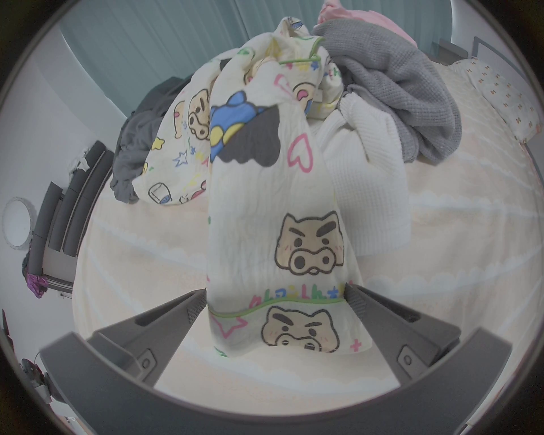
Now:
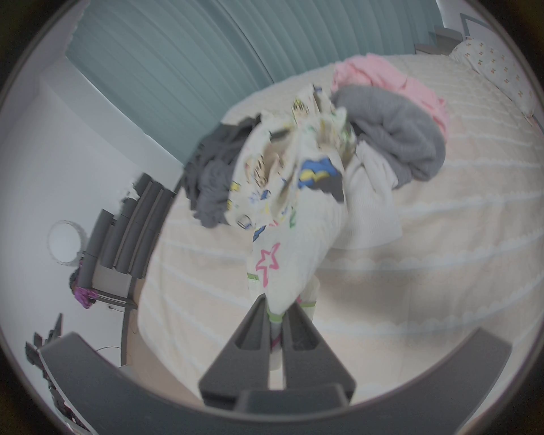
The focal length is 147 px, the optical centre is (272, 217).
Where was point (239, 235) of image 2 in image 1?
[155, 215]
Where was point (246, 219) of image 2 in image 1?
[163, 190]
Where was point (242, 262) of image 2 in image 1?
[152, 257]
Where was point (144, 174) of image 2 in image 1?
[97, 142]
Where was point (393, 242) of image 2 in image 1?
[392, 250]
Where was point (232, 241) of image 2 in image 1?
[146, 223]
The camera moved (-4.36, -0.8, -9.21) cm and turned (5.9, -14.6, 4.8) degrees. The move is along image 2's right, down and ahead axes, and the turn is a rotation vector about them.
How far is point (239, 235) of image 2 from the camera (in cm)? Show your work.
Match in image 1: (155, 215)
Lens distortion: too large to triangulate
Depth ≈ 29.0 cm
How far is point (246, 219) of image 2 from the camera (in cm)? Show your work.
Match in image 1: (163, 190)
Lens distortion: too large to triangulate
Depth ≈ 27.4 cm
